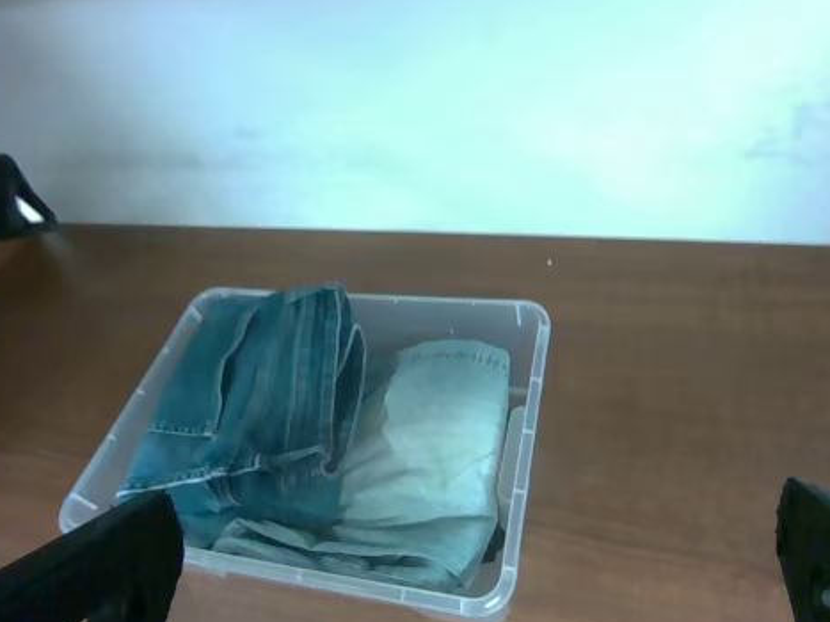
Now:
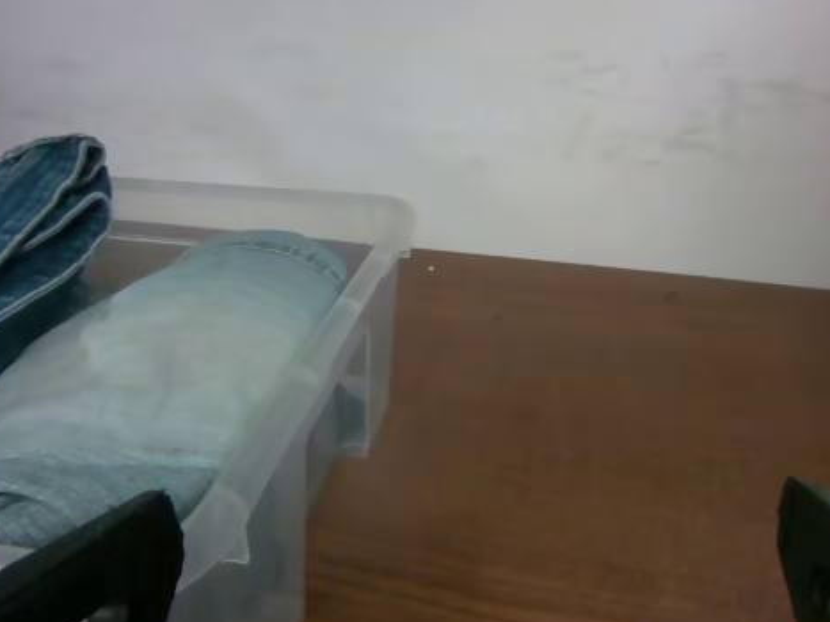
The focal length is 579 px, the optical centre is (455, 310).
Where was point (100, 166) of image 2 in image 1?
[345, 301]
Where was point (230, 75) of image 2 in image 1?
[374, 128]
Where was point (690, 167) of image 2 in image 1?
[765, 168]
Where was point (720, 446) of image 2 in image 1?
[760, 429]
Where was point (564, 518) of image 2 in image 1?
[652, 489]
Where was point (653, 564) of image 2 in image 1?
[703, 518]
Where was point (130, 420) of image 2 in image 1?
[431, 492]
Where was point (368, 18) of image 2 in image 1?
[481, 81]
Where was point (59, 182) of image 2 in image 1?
[334, 327]
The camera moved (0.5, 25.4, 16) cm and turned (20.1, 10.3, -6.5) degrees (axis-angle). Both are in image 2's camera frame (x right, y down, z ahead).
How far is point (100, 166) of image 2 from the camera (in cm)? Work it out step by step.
Match in image 1: (345, 301)
Lens distortion: small
Without the rotation = (345, 301) rotated by (-20.1, -10.3, 6.5) degrees = (211, 496)
Disparity in y = 496 - 166 = 330 px
Pixels from centre = 496 - 310 = 186 px
Depth = (focal length * move down - pixels from centre * move ahead) / disparity = (579 * 25.4 - 186 * 16) / 330 = (14706.6 - 2976) / 330 = 11730.6 / 330 = 35.5 cm
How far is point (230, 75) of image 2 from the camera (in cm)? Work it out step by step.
Match in image 1: (374, 128)
Lens distortion: small
Without the rotation = (374, 128) rotated by (-20.1, -10.3, 6.5) degrees = (280, 320)
Disparity in y = 320 - 75 = 245 px
Pixels from centre = 320 - 310 = 10 px
Depth = (focal length * move down - pixels from centre * move ahead) / disparity = (579 * 25.4 - 10 * 16) / 245 = (14706.6 - 160) / 245 = 14546.6 / 245 = 59.4 cm
